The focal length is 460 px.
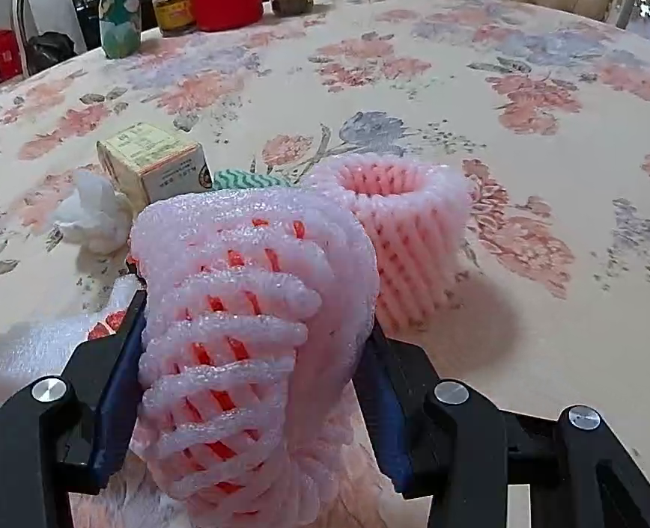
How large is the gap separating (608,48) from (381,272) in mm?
589

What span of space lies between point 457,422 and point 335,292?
3.4 centimetres

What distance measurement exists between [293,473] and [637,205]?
1.011ft

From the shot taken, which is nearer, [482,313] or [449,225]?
[449,225]

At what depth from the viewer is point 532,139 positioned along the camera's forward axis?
362mm

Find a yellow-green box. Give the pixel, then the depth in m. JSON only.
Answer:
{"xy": [156, 163], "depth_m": 0.294}

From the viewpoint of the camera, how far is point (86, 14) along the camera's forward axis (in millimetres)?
1872

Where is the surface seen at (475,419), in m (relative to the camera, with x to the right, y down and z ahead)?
(0.027, 0.028, 0.075)

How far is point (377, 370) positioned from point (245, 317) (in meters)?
0.03

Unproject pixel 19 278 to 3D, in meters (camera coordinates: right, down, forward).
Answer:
(-0.225, 0.019, 0.292)

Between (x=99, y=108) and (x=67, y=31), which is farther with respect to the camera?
(x=67, y=31)

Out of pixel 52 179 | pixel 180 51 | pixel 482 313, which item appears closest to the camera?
pixel 482 313

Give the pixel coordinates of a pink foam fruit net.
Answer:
[246,340]

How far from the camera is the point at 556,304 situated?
0.756 feet

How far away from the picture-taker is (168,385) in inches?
3.03

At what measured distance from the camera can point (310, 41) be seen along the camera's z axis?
25.53 inches

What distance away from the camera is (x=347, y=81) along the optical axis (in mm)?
504

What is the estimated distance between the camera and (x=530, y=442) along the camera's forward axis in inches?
2.87

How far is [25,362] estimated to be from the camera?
16.7cm
